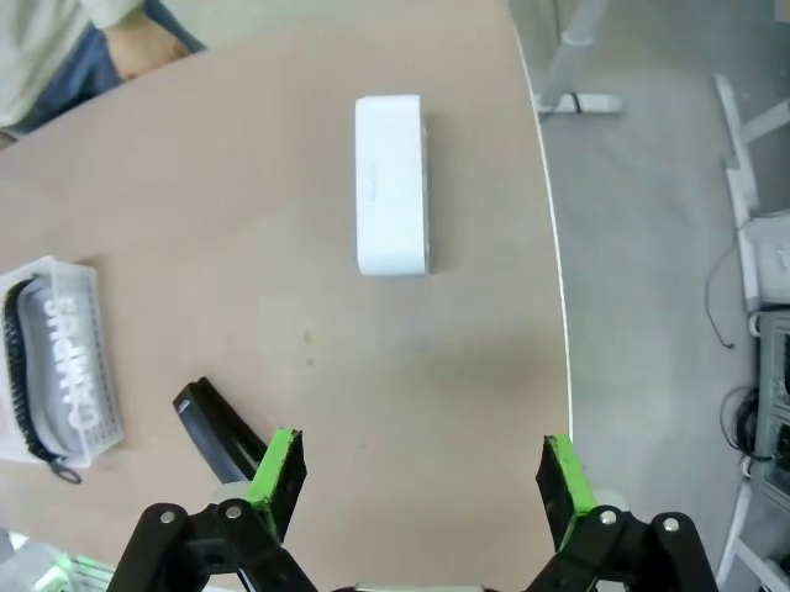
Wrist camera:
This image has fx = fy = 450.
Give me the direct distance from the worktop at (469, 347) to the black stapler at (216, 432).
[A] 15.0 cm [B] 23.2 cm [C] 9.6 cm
B
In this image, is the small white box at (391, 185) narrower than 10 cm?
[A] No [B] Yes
B
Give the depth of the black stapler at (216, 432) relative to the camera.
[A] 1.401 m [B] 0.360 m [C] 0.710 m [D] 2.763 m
B
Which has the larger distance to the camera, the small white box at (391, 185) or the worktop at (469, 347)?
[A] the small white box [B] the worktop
B
